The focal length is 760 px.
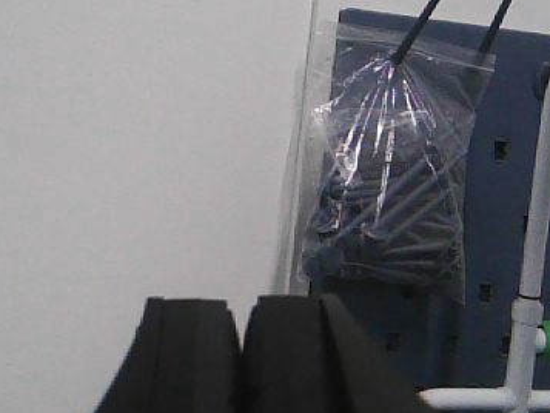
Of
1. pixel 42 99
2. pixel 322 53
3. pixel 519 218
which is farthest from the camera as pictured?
pixel 519 218

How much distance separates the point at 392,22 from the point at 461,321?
1.100 feet

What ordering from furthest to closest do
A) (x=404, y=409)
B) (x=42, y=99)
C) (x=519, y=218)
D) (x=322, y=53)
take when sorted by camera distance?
(x=519, y=218) → (x=322, y=53) → (x=42, y=99) → (x=404, y=409)

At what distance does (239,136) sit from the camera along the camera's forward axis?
2.600 feet

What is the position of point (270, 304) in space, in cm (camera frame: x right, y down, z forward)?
(-0.1, 1.4, 11.0)

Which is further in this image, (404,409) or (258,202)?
(258,202)

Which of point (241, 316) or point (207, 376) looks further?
point (241, 316)

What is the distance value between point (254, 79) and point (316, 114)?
76 mm

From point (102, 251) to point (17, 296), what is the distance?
0.299 feet

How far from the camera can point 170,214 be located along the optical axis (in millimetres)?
782

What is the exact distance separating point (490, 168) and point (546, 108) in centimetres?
14.9

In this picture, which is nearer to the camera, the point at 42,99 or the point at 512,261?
the point at 42,99

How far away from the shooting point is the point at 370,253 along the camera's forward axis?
74.6 cm

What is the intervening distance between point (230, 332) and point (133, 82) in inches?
26.71

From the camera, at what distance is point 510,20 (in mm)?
854

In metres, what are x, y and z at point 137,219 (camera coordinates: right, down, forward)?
(-0.139, 0.014, 0.773)

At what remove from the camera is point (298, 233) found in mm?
812

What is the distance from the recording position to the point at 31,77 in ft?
2.38

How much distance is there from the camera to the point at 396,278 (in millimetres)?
769

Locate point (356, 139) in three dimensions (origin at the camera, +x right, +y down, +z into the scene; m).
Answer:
(0.082, -0.067, 0.766)

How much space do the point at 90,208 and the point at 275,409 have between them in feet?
2.27

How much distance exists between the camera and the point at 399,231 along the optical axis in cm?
75.8

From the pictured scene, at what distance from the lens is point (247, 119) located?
79.2cm
